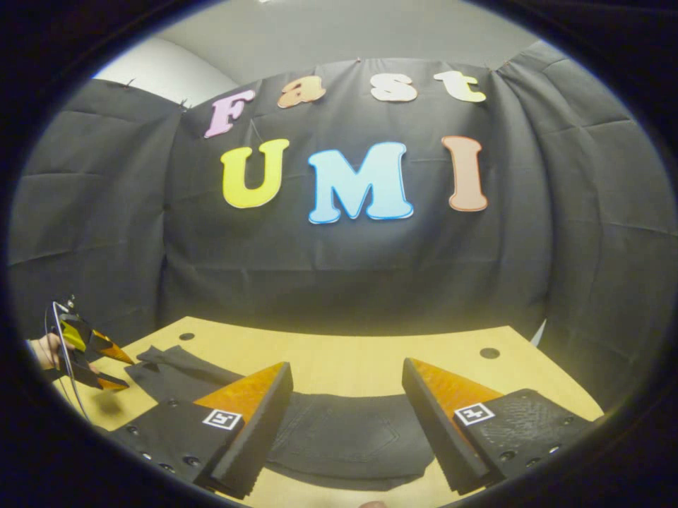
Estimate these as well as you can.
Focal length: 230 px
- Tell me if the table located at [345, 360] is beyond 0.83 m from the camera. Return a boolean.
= False
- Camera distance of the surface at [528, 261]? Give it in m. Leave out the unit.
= 0.614
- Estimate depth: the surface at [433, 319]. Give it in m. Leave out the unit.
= 0.730
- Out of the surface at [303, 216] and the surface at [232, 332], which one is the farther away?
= surface at [303, 216]
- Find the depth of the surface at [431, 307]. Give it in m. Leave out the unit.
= 0.732
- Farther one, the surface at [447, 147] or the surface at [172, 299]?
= surface at [172, 299]
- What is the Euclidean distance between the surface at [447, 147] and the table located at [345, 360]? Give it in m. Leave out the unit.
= 0.878
